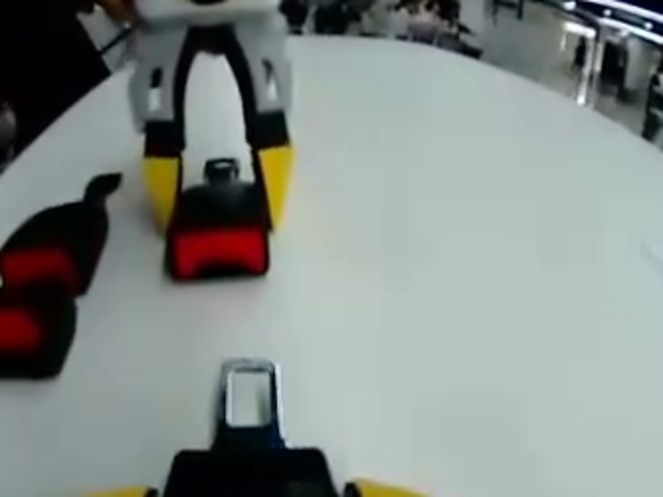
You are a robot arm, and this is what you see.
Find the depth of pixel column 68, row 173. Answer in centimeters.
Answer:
The depth is 32.1 centimeters.
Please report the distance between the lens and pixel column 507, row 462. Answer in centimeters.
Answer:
About 13.6 centimeters.
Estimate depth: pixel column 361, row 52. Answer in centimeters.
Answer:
About 104.7 centimeters from the camera.
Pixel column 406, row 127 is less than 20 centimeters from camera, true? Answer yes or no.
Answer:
No
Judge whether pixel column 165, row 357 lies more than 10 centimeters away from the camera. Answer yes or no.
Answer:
Yes
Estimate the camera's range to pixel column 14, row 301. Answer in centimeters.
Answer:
It's 13.6 centimeters away.
